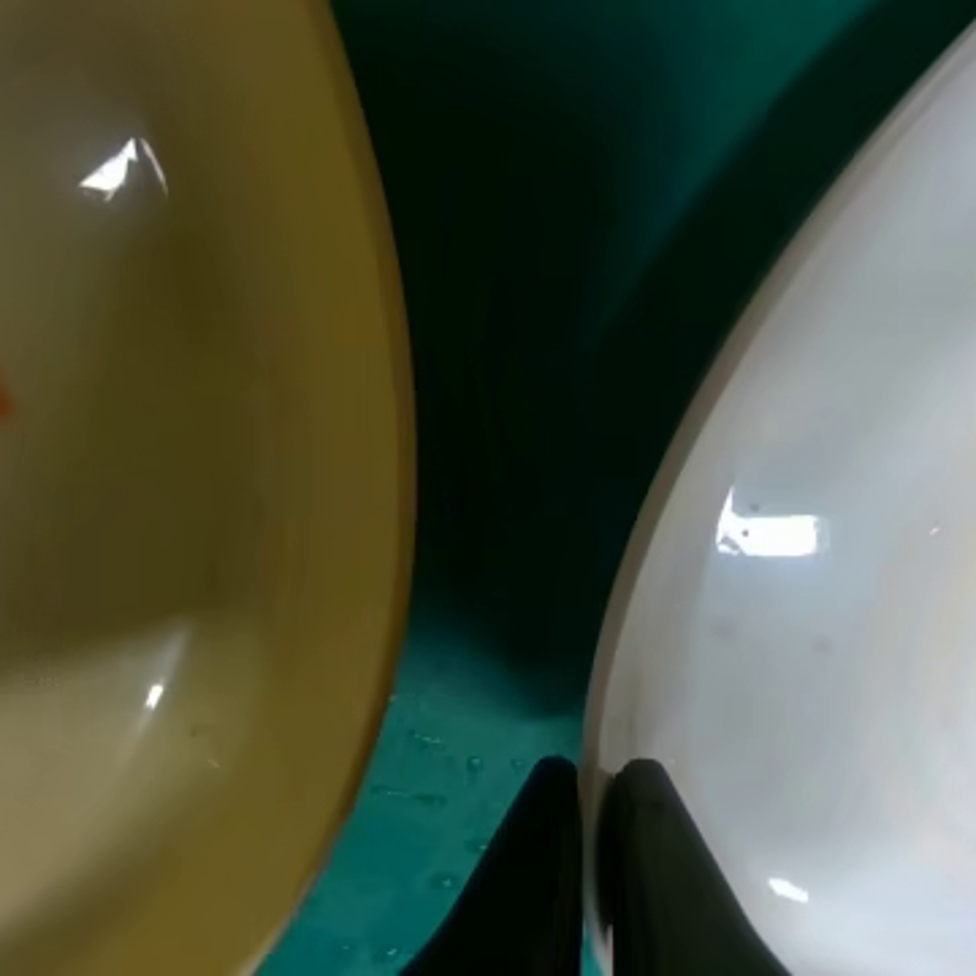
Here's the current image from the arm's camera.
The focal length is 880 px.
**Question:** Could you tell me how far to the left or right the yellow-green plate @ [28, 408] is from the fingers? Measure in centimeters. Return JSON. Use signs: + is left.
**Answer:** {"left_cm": 5.1}

